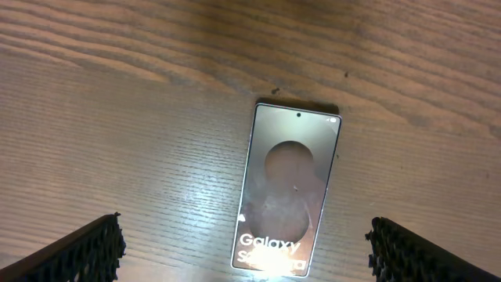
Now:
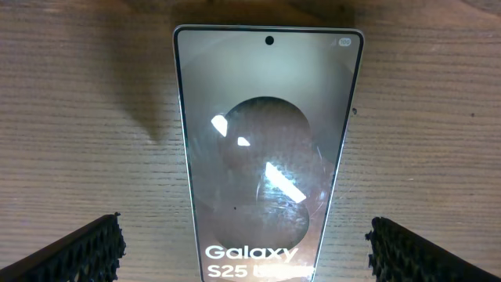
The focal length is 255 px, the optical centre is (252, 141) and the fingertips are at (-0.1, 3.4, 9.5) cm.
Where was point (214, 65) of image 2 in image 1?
[271, 122]
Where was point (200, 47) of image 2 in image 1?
[266, 113]
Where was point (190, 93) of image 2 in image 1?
[256, 134]
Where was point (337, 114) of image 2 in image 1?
[328, 155]
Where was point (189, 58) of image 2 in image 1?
[260, 118]
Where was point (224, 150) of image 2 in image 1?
[266, 168]
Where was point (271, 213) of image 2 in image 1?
[286, 214]
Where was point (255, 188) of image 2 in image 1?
[279, 195]
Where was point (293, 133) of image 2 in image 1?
[304, 163]
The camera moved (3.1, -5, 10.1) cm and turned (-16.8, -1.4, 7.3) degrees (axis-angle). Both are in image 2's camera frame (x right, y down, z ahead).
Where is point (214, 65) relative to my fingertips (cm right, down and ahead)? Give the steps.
Match in image 1: (271, 122)
Lens distortion: small
Corrected for the turn = (271, 122) rotated by (16.8, 1.4, -7.3) degrees = (271, 40)
Disparity in x = 271 - 214 = 57 px
Pixels from centre = 271 - 252 = 19 px
Depth = (focal length · move right - pixels from centre · move ahead) / disparity = (255 · 3.1 - 19 · 10.1) / 57 = (790.5 - 191.9) / 57 = 598.6 / 57 = 10.5 cm
Right of the camera = (x - centre x) · depth / focal length = (214 - 252) · 10.5 / 255 = -1.6 cm
Down from the camera = (y - centre y) · depth / focal length = (65 - 141) · 10.5 / 255 = -3.1 cm
From the fingertips = (right, down, depth) - fingertips = (-1.6, -3.1, 10.5) - (-0.1, 3.4, 9.5) = (-1.5, -6.5, 1.0) cm
Is that point where the fingertips would close? no
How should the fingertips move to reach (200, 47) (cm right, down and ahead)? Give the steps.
Match in image 1: (266, 113)
Lens distortion: small
Corrected for the turn = (266, 113) rotated by (16.8, 1.4, -7.3) degrees = (265, 30)
Disparity in x = 265 - 200 = 65 px
Pixels from centre = 265 - 252 = 13 px
Depth = (focal length · move right - pixels from centre · move ahead) / disparity = (255 · 3.1 - 13 · 10.1) / 65 = (790.5 - 131.3) / 65 = 659.2 / 65 = 10.1 cm
Right of the camera = (x - centre x) · depth / focal length = (200 - 252) · 10.1 / 255 = -2.1 cm
Down from the camera = (y - centre y) · depth / focal length = (47 - 141) · 10.1 / 255 = -3.7 cm
From the fingertips = (right, down, depth) - fingertips = (-2.1, -3.7, 10.1) - (-0.1, 3.4, 9.5) = (-2.0, -7.1, 0.6) cm
Is that point where the fingertips would close? no
